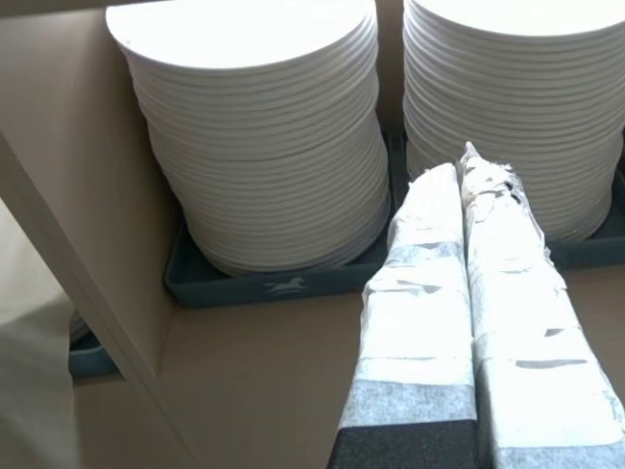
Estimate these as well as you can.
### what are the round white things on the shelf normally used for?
serving food

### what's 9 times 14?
9 times 14 is 126.

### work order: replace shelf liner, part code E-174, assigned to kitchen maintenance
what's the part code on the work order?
the part code is E-174.

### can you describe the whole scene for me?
two tall stacks of white plates sit in dark blue-green trays inside a beige shelf or cabinet. a gripper with two fingers wrapped in whitish tape reaches in from the lower right. part of another compartment shows on the left.

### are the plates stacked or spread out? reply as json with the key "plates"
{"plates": "stacked"}

### How much distance separates the camera from the white plate stacks near (532, 85) (cm)?
Its depth is about 49.9 centimeters.

